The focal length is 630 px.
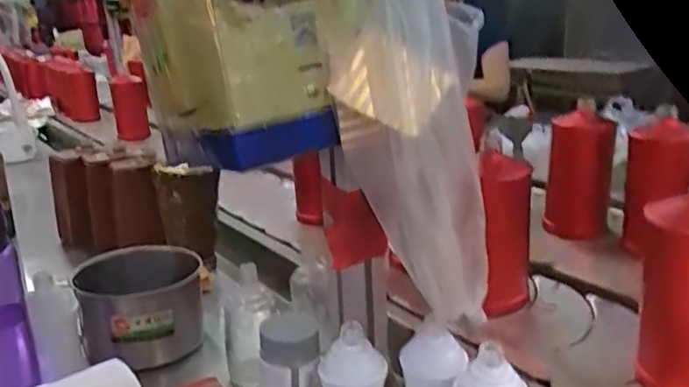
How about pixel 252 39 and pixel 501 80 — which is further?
pixel 501 80

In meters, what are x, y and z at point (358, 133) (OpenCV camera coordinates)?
(0.010, -0.044, 0.466)

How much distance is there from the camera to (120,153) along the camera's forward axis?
94.3cm

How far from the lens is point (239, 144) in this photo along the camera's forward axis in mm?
413

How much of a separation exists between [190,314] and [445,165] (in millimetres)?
359

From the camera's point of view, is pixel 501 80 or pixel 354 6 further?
pixel 501 80

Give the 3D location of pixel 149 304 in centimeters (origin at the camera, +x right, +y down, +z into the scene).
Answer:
(-20.1, 11.4, 64.9)

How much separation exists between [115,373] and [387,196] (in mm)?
294

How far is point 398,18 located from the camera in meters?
0.448

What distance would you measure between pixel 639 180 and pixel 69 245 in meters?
0.856

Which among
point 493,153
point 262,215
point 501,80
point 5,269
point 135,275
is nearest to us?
point 5,269

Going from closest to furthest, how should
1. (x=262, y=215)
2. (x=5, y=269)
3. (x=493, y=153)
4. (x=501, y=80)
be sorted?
(x=5, y=269) → (x=493, y=153) → (x=262, y=215) → (x=501, y=80)

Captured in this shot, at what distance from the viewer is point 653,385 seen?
0.547m

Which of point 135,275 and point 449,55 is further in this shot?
point 135,275

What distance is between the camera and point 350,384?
503 millimetres

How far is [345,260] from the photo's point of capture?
1.865 feet

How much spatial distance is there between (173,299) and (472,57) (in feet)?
1.279

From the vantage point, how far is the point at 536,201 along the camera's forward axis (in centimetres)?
100.5

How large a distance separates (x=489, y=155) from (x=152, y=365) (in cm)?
42.8

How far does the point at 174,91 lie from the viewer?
51.6 cm

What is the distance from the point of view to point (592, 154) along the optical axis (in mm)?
860

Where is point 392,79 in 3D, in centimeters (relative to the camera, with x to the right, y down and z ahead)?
(3.5, -8.3, 45.6)

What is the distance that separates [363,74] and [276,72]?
6.8cm
